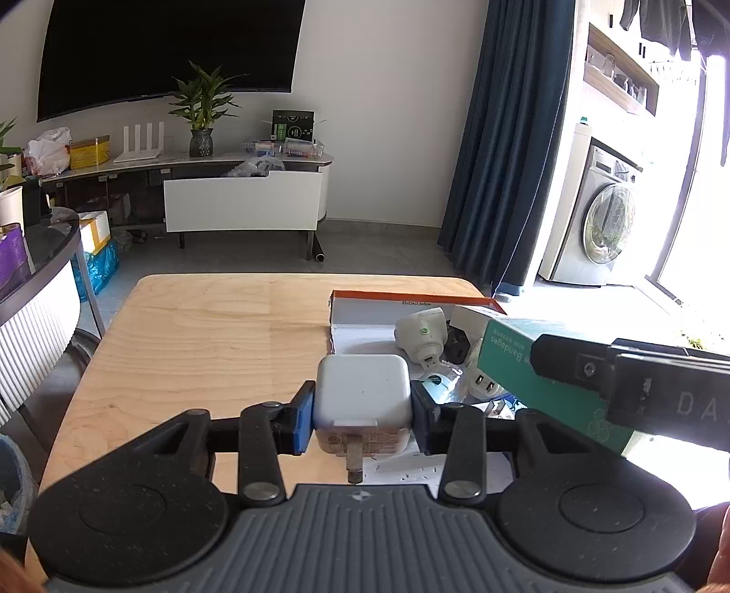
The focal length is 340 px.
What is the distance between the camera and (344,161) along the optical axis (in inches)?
62.17

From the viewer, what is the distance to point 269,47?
1.129 m

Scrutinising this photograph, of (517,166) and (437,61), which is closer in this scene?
(517,166)

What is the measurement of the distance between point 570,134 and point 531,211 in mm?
422

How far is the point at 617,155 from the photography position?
133.5 cm

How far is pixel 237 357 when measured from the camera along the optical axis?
0.358m

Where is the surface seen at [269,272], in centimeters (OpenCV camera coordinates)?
(-38.1, -16.8, 134.7)

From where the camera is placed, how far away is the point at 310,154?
50.32 inches

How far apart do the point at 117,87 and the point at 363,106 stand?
1.222 m

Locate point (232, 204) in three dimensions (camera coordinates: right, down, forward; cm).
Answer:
(-47.9, -39.9, 114.5)

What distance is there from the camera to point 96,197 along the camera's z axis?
106.6cm

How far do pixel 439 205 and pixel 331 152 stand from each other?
26.48 inches

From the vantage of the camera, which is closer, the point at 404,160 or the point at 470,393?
the point at 470,393

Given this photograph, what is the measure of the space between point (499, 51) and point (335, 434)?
1.720 metres

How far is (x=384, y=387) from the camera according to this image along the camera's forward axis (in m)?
0.135

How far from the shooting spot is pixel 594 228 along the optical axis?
1501 millimetres

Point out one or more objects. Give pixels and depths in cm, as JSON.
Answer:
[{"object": "wooden table", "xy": [205, 347], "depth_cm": 36.4}, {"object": "TV stand", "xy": [242, 201], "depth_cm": 114.8}, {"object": "shallow orange-rimmed cardboard box", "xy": [365, 301], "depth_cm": 42.2}, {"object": "washing machine", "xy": [602, 224], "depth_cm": 149.2}, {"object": "dark blue curtain", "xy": [511, 160], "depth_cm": 119.5}, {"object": "white square plug charger", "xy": [363, 392], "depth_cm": 13.3}]

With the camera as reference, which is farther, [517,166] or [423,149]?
[423,149]
